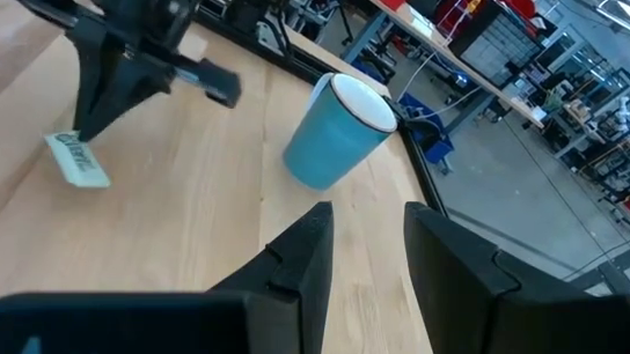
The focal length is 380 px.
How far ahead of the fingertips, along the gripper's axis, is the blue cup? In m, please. 0.280 meters.
